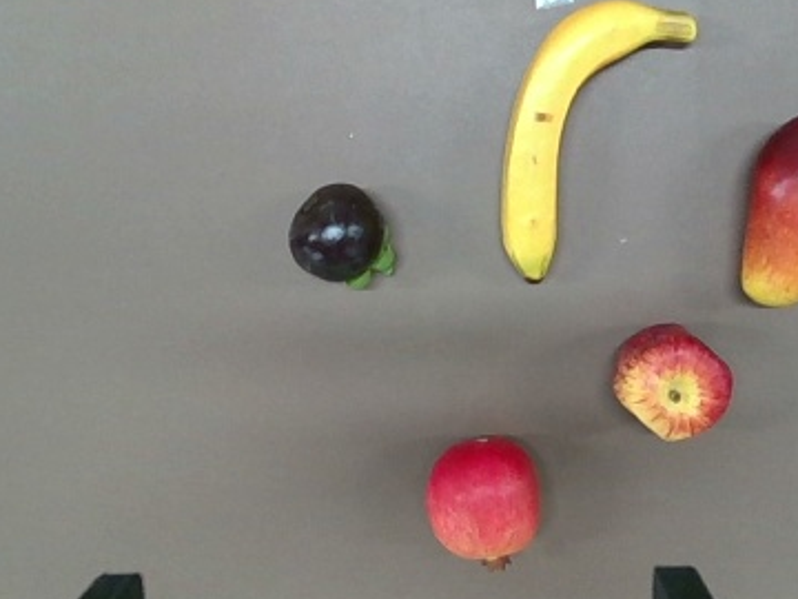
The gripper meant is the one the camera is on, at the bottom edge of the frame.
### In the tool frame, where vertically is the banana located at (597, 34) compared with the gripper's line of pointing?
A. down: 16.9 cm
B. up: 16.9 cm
B. up: 16.9 cm

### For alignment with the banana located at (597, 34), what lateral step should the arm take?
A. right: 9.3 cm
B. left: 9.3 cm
A. right: 9.3 cm

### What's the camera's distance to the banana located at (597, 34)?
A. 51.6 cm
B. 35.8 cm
A. 51.6 cm

